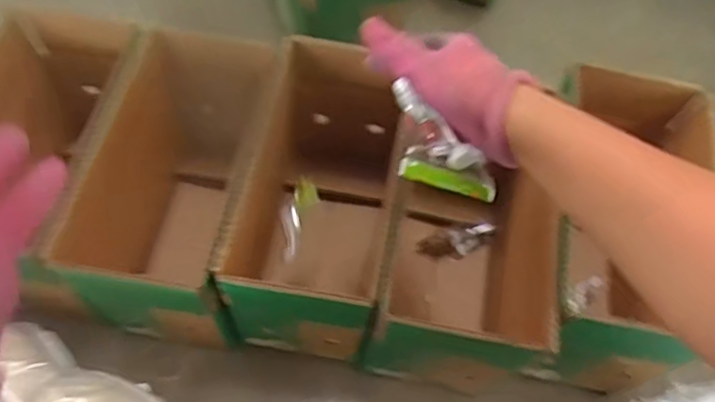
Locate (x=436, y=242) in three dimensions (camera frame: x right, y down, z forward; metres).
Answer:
(0.097, 0.052, 0.738)

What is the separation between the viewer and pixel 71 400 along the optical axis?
55.5cm

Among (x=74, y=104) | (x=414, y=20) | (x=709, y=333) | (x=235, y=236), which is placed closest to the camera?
(x=709, y=333)

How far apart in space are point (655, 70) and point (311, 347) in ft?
2.261

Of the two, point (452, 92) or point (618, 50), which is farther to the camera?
point (618, 50)

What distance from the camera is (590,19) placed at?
984 millimetres

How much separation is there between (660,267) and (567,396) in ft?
1.358

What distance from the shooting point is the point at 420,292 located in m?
0.727

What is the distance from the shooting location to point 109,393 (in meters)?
0.573

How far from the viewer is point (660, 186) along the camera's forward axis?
0.303 meters

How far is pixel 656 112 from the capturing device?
62.9 centimetres

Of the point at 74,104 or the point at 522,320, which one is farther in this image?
the point at 74,104

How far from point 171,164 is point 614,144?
21.64 inches

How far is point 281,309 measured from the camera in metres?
0.535

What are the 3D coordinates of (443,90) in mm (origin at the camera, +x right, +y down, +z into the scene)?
(57, -73, 396)

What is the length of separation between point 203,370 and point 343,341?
19.4 cm

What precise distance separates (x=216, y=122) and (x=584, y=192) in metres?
0.539

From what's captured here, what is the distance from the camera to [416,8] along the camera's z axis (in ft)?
3.118

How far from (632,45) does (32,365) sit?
93.0 cm

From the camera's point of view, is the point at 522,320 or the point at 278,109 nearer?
the point at 522,320

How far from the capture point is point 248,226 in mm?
571

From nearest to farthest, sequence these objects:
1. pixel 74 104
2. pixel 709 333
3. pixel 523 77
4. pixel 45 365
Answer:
1. pixel 709 333
2. pixel 523 77
3. pixel 45 365
4. pixel 74 104

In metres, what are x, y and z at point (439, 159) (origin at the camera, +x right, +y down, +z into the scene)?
(0.058, -0.029, 0.430)
